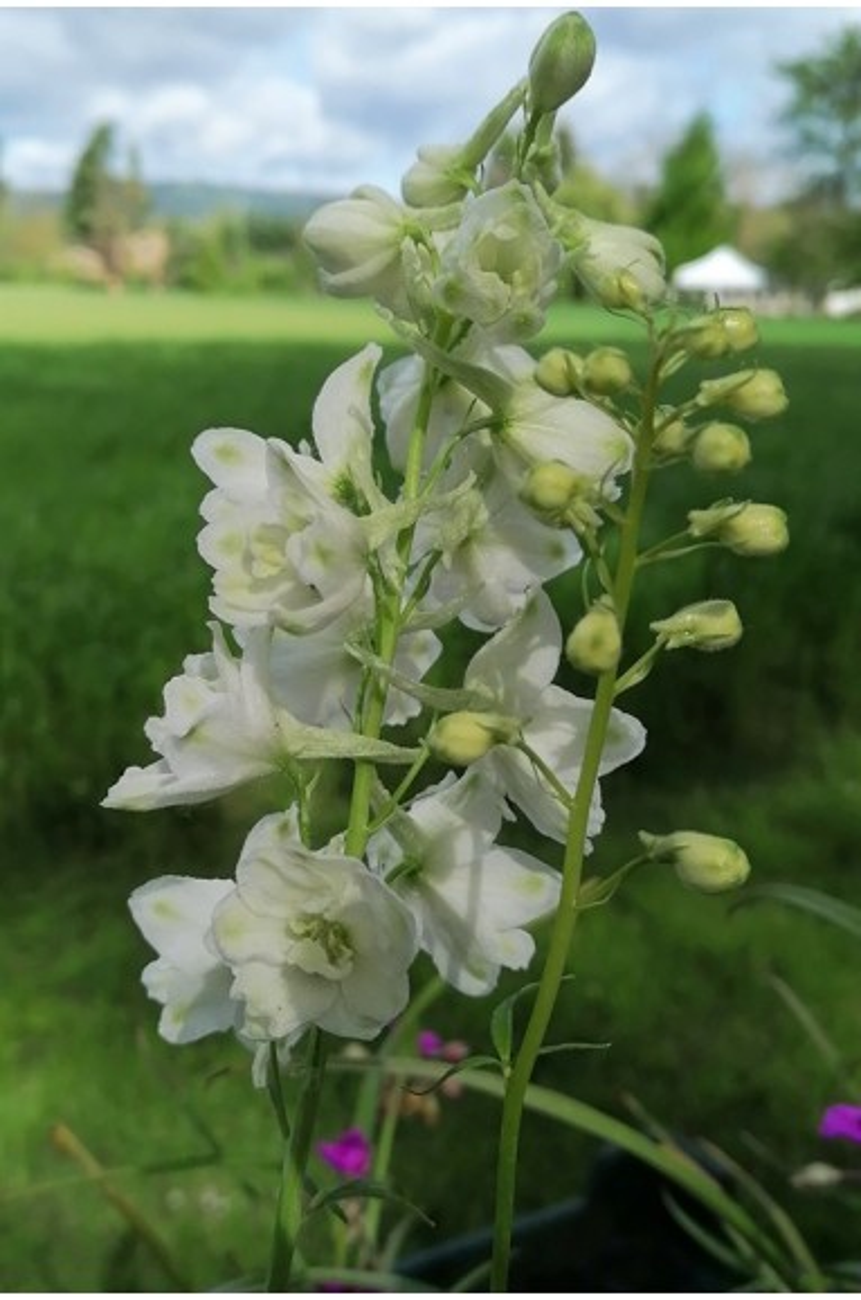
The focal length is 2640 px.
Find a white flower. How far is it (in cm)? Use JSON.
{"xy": [228, 732], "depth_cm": 59.2}
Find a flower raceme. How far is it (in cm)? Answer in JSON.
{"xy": [392, 603], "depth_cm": 59.3}
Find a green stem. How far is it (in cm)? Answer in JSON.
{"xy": [572, 864], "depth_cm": 57.9}
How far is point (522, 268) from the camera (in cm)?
58.2
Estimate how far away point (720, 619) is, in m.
0.592
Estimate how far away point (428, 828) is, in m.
0.614
